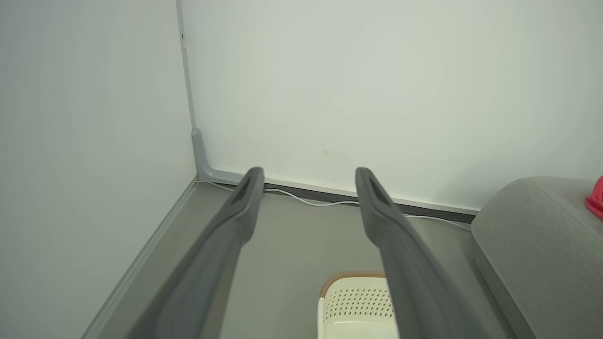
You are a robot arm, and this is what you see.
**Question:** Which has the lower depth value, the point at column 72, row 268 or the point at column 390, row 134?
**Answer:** The point at column 72, row 268

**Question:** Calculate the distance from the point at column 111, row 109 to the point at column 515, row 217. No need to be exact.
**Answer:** 83 centimetres

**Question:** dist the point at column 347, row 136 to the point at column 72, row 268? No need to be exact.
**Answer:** 62 centimetres

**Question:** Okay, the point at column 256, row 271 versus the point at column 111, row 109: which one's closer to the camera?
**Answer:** The point at column 111, row 109

